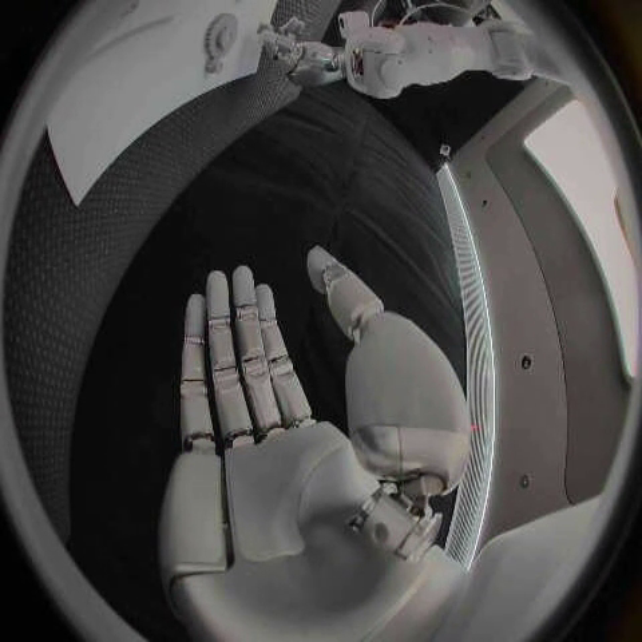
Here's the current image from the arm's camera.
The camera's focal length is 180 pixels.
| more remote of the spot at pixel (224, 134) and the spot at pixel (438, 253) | spot at pixel (438, 253) |
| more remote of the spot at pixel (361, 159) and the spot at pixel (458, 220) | spot at pixel (458, 220) |
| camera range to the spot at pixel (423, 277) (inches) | 41 |
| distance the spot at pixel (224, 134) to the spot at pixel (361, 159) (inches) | 41 |
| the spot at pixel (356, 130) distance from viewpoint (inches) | 43 |
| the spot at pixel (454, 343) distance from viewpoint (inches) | 42 |
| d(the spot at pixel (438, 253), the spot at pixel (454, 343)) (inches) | 23 |
